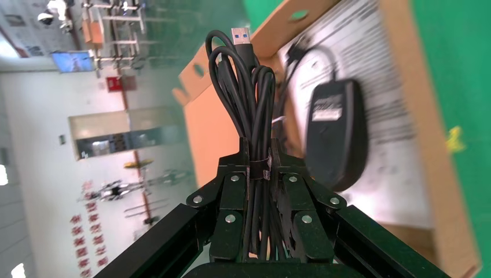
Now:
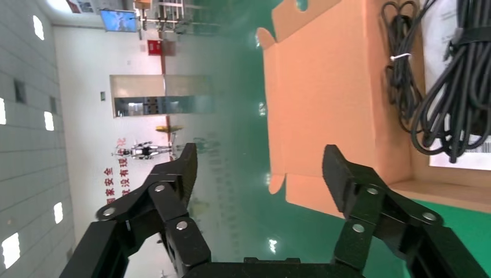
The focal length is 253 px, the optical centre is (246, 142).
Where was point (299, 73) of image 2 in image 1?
[212, 128]
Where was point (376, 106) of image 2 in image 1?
hidden
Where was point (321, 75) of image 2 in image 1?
[226, 132]
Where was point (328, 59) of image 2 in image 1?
[228, 119]
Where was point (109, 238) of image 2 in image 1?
on the gripper
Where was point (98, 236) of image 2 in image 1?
on the gripper
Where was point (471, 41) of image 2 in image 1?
moved
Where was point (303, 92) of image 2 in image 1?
[217, 147]
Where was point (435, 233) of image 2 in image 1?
on the gripper
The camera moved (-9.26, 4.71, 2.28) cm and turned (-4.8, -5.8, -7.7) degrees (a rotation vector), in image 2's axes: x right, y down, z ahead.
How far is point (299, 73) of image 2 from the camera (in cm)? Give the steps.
In image 1: (212, 128)
Lens distortion: small
With the camera's turn undone = (212, 128) rotated by (4.8, 5.8, 7.7) degrees = (241, 104)
Shift in x = 241 - 299 = -58 px
Pixels from centre = 241 - 246 = -5 px
Depth = (focal length * move right - pixels from centre * move ahead) / shift = (253 * (-9.26) - (-5) * 2.28) / (-58) = (-2342.78 - (-11.4)) / (-58) = -2331.38 / (-58) = 40.2 cm
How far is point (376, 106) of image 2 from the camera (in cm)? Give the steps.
In image 1: hidden, so can't triangulate
Depth by eye ~ 27.9 cm
